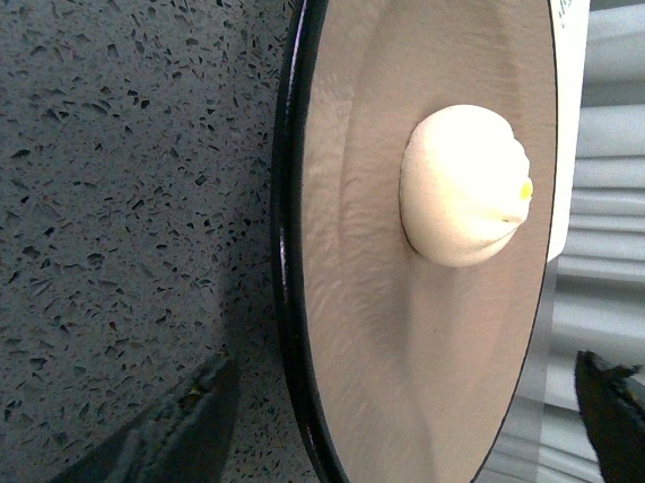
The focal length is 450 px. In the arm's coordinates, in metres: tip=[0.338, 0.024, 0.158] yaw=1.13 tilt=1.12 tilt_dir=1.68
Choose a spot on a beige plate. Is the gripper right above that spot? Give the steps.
Beige plate: at (418, 345)
Going straight down, the gripper lands at: (219, 337)
Gap right in the picture ≈ 0.081 m
Gap up in the picture ≈ -0.014 m
Picture right, in the arm's axes = (cos(yaw), sin(yaw)) = (cos(1.13), sin(1.13)) = (0.427, 0.904)
Picture up, in the arm's axes = (-sin(yaw), cos(yaw)) = (-0.904, 0.427)
Move = gap right × picture right + gap up × picture up = 0.081 × (0.427, 0.904) + (-0.014) × (-0.904, 0.427) = (0.047, 0.067) m
Goal = tip + move = (0.338, 0.024) + (0.047, 0.067) = (0.385, 0.091) m
Distance to move = √(0.047² + 0.067²) = 0.082 m
Lined up (within 0.02 m)? 0.082 ≥ 0.02, so no
